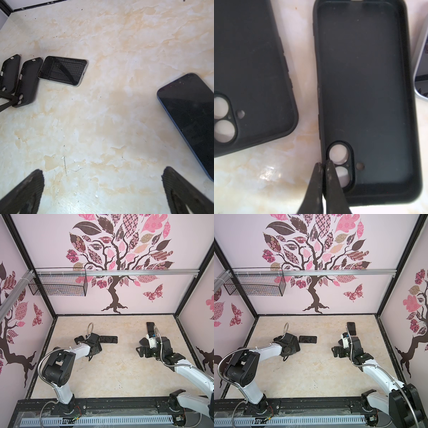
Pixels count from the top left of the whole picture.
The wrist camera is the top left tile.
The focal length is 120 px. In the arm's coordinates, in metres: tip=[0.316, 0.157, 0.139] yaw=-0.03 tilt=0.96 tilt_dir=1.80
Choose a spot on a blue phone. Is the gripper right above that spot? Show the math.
Blue phone: at (213, 129)
Spot straight below the gripper: (127, 170)
Gap right in the picture: about 0.128 m
Gap up in the picture: about 0.048 m
Picture right, in the arm's axes = (cos(yaw), sin(yaw)) = (cos(-0.03), sin(-0.03)) = (1.000, -0.030)
Picture up, in the arm's axes = (-sin(yaw), cos(yaw)) = (0.030, 1.000)
Move = gap right * picture right + gap up * picture up = 0.128 * (1.000, -0.030) + 0.048 * (0.030, 1.000) = (0.129, 0.044) m
Goal = tip + move = (0.316, 0.157) + (0.129, 0.044) = (0.445, 0.201) m
Length of the move = sqrt(0.129^2 + 0.044^2) = 0.136 m
Lined up (within 0.02 m)? 0.136 >= 0.02, so no
